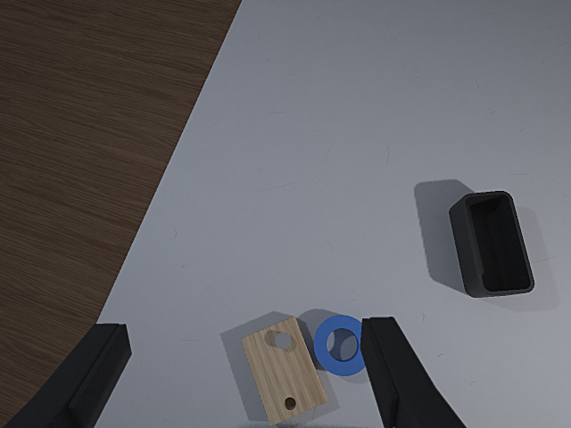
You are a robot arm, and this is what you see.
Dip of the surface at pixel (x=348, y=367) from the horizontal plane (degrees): 0°
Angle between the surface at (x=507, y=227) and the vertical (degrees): 0°
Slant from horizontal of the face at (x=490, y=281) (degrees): 0°
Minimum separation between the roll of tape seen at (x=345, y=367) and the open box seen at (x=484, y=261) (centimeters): 11 cm
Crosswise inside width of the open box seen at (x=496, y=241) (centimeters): 4 cm
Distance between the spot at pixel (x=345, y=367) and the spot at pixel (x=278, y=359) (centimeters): 7 cm
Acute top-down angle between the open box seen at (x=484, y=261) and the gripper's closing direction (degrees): 87°
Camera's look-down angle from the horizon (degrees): 73°
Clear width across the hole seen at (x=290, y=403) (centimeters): 1 cm
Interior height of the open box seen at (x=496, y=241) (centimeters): 3 cm
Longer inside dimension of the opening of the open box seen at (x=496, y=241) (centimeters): 10 cm
